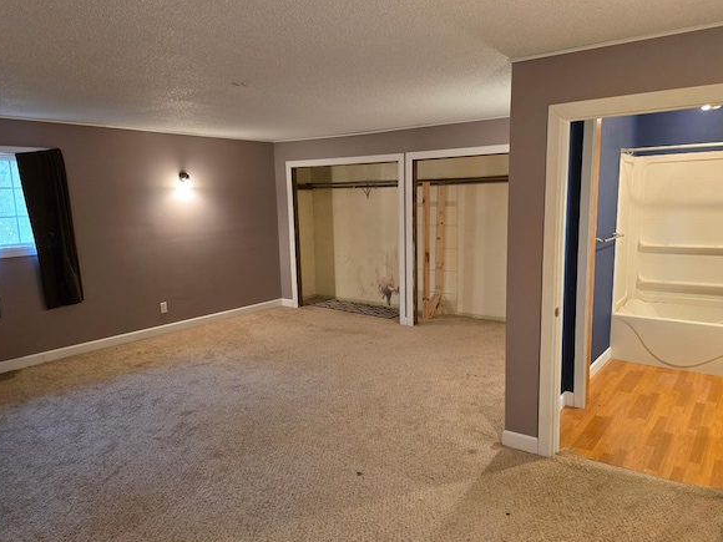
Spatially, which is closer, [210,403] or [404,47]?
[404,47]

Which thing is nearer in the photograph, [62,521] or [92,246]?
[62,521]

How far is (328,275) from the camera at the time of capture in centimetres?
729

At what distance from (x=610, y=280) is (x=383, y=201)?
3.16 metres

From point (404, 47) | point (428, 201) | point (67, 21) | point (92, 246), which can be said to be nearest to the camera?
point (67, 21)

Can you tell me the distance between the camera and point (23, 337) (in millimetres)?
4390

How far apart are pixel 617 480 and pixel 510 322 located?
0.97 m

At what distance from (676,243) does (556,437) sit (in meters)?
3.23

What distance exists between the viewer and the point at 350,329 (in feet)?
18.1

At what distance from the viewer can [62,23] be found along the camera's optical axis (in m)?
1.99

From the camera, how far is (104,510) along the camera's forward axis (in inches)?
92.9

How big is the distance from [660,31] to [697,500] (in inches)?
86.1

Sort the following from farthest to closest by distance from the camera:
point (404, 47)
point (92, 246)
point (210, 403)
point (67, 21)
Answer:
point (92, 246) > point (210, 403) > point (404, 47) > point (67, 21)

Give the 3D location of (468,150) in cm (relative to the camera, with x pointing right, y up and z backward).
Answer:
(108, 123, -492)

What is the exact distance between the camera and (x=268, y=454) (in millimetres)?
2839

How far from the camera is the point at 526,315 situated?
270 cm

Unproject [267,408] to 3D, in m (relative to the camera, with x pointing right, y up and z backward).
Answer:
(-0.68, -0.99, -3.48)

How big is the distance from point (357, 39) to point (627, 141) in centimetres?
327

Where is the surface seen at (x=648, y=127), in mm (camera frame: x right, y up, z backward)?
(2811, 1401, -4717)

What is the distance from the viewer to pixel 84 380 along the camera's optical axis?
4.10 meters

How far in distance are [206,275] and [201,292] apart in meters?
0.20

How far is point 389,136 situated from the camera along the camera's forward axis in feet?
17.8

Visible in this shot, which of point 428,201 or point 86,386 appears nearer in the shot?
point 86,386
